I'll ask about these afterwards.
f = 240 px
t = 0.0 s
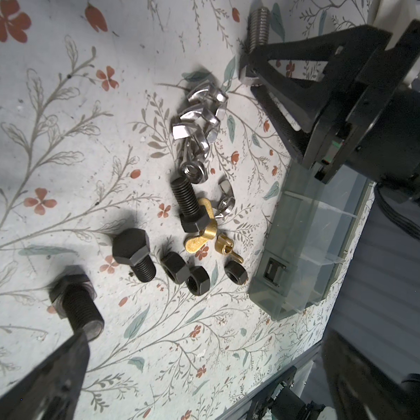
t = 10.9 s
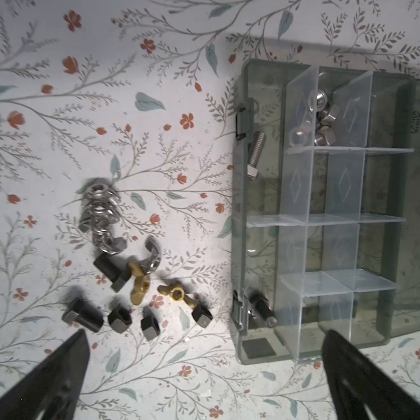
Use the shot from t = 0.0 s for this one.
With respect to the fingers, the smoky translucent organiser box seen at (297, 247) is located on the right.
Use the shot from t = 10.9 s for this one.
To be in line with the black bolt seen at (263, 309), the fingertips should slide three inches to the right.
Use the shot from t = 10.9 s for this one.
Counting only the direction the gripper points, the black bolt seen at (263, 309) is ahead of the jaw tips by six inches.
